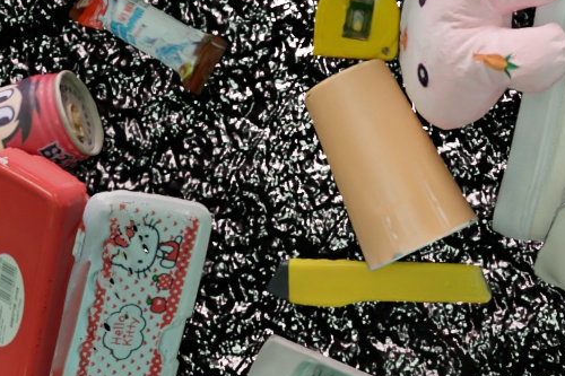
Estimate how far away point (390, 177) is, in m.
0.633
